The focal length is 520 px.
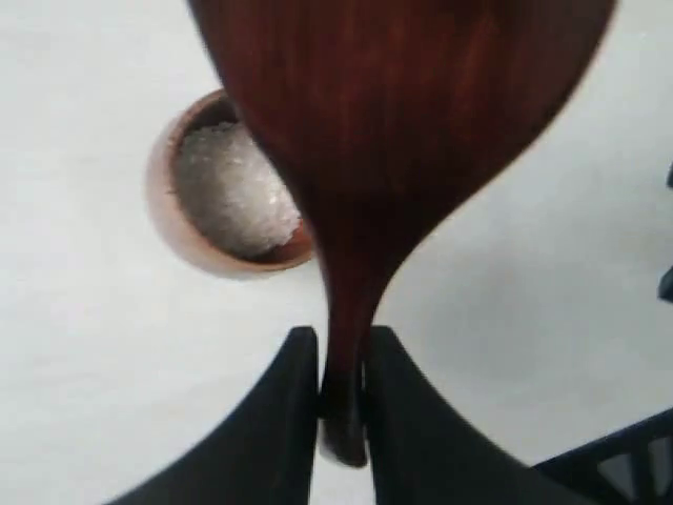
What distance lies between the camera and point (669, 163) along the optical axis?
380 mm

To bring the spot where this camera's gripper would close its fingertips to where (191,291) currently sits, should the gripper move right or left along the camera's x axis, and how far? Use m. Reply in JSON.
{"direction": "left", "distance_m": 0.070}

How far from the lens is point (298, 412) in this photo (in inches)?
3.21

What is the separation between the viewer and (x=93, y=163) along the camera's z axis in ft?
0.772

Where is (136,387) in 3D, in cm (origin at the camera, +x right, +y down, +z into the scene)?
(-9.0, 7.2, 23.7)

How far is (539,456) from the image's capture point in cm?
31.9

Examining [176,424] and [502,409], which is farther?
[502,409]

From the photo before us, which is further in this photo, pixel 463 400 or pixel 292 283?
pixel 463 400

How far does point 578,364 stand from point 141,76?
1.006 feet

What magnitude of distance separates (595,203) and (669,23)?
165 millimetres

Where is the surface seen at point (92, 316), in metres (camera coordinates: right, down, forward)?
(-0.108, 0.039, 0.232)

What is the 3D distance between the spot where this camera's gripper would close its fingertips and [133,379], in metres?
0.154

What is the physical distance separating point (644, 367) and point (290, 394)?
13.85 inches

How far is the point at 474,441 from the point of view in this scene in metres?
0.072

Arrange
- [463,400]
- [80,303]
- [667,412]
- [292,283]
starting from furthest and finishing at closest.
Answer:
[667,412] → [463,400] → [292,283] → [80,303]

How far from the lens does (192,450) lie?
71mm

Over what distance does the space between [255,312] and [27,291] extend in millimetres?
99

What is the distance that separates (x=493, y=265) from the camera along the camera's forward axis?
31.5 cm

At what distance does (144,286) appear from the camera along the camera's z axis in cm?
24.1

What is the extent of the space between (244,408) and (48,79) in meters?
0.208

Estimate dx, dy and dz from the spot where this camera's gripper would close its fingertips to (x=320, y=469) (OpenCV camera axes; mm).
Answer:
(-9, 92, 149)

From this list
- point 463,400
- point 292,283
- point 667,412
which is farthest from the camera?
point 667,412

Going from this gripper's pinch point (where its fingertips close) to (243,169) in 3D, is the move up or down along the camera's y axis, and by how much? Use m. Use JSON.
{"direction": "up", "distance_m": 0.058}

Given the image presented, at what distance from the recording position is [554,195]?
337 millimetres

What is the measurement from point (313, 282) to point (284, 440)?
19.9 cm

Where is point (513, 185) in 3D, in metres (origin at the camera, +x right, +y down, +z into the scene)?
(0.112, -0.027, 0.326)

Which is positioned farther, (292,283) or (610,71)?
(610,71)
